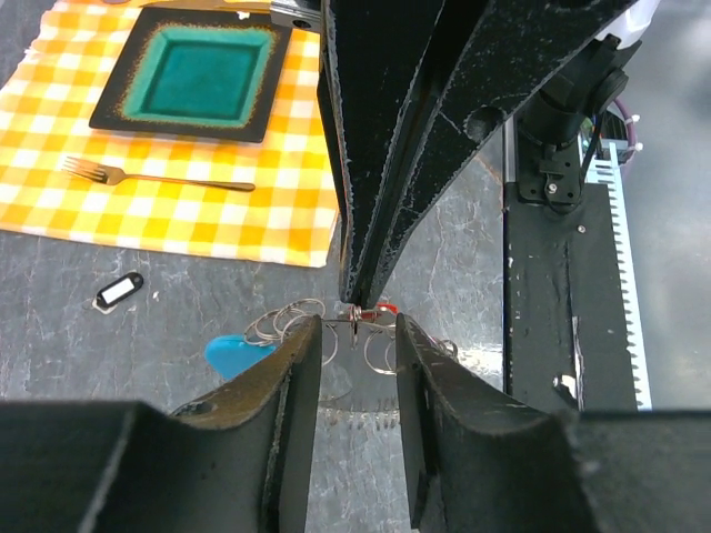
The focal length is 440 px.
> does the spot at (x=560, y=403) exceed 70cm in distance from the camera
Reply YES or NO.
NO
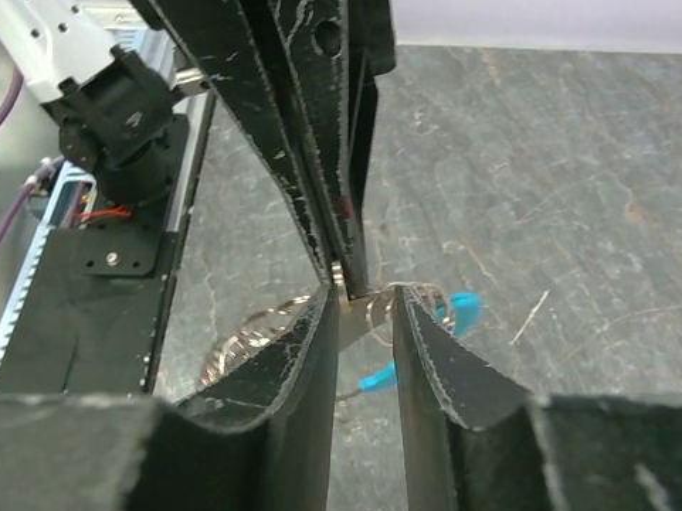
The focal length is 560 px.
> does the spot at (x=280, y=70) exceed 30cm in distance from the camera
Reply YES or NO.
NO
